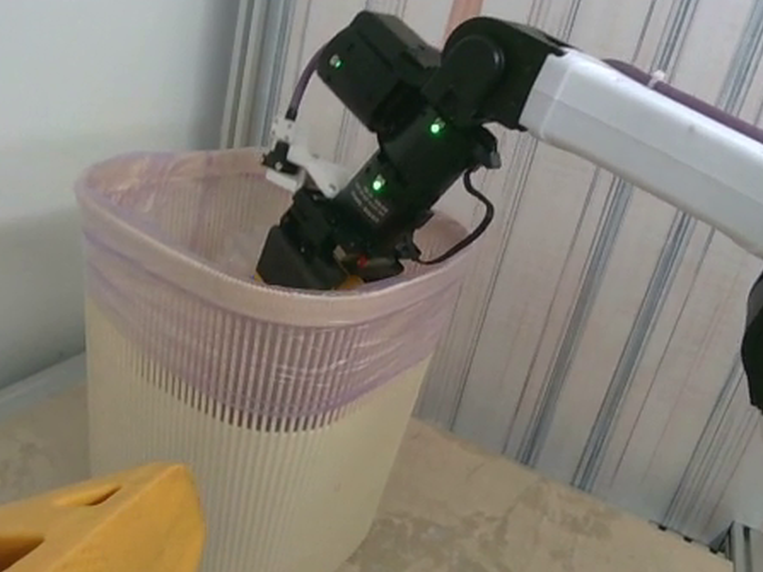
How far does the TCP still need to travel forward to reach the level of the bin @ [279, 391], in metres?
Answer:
Estimated 0.251 m.
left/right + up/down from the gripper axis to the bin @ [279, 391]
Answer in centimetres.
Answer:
The sideways and vertical offset from the gripper's axis to the bin @ [279, 391] is 12.4 cm to the left and 18.5 cm down.
